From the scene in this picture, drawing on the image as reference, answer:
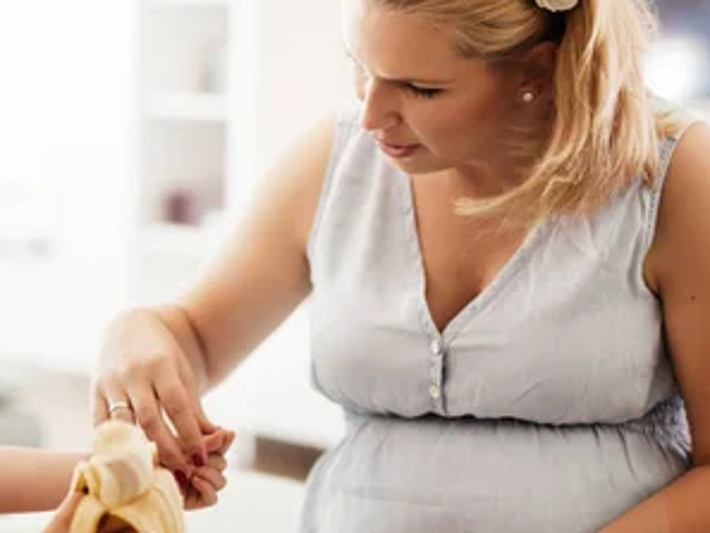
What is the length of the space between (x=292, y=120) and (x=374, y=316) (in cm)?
281

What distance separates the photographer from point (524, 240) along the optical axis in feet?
4.96

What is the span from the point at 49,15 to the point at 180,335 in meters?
3.83

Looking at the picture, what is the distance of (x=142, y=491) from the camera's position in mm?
1076

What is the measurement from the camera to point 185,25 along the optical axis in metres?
4.54

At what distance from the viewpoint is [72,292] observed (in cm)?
521

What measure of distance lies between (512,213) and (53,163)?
3.94m

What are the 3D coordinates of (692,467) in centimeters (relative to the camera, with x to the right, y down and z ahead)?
(32, 19, 152)

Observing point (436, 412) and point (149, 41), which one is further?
point (149, 41)

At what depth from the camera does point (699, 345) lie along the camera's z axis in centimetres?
146

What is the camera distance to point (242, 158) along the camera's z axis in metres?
4.20

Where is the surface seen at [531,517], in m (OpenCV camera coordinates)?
(0.16, 0.23, 1.43)

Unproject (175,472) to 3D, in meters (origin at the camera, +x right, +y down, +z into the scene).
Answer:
(-0.16, 0.18, 1.38)

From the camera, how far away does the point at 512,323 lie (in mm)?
1471

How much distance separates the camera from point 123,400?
4.79 ft

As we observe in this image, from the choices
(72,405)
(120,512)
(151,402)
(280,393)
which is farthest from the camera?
(72,405)

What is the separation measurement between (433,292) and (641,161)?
9.1 inches

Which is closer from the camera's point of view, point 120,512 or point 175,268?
point 120,512

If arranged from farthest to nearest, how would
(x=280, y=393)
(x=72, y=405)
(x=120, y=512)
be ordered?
(x=72, y=405) > (x=280, y=393) > (x=120, y=512)

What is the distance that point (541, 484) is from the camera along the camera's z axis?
144cm

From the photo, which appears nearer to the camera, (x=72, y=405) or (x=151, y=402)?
(x=151, y=402)

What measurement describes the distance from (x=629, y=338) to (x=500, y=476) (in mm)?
174

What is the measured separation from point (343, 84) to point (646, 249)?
300cm
